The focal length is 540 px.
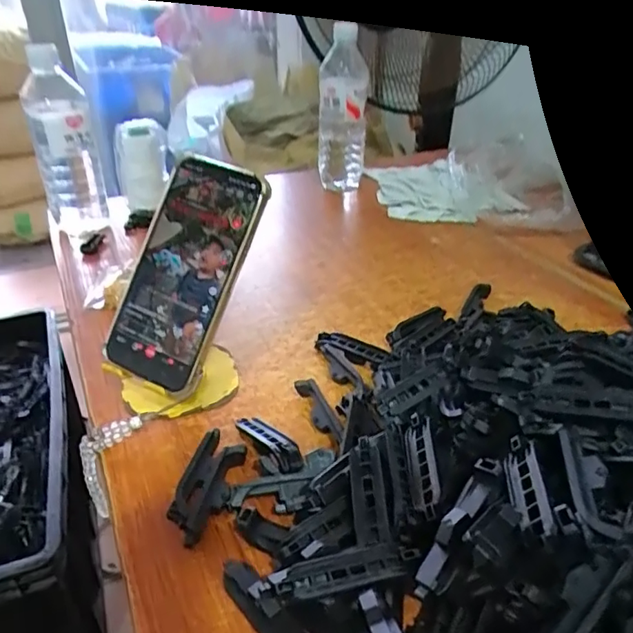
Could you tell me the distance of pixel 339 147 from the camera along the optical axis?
821mm

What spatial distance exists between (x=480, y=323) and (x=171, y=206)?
0.26 meters

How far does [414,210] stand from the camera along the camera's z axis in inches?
30.57

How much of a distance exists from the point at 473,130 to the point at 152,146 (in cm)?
62.1

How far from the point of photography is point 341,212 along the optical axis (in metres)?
0.80

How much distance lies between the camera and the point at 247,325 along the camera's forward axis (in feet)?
1.69

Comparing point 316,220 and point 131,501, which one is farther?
point 316,220

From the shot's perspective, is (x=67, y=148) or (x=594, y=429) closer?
(x=594, y=429)

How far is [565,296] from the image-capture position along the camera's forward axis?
1.911 feet

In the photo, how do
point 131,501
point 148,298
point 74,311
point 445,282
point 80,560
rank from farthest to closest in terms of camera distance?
point 80,560, point 445,282, point 74,311, point 148,298, point 131,501

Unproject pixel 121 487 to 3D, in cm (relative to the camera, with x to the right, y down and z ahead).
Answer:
(-12.8, 11.2, 35.5)

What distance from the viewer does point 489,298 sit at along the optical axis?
1.907ft

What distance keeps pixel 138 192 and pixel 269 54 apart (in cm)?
141.5

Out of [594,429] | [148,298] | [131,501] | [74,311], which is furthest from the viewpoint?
[74,311]

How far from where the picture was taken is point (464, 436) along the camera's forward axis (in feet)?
1.09

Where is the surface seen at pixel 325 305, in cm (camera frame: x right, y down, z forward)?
(0.9, -1.2, 55.8)

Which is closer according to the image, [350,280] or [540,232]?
[350,280]

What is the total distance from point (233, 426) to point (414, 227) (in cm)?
44.7

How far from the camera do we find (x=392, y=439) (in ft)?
1.15

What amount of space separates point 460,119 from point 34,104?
0.73 metres

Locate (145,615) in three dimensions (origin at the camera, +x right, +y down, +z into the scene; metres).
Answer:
(-0.091, 0.159, 0.287)

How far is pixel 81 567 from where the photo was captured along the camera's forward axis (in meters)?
0.83

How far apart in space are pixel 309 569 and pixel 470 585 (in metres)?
0.08
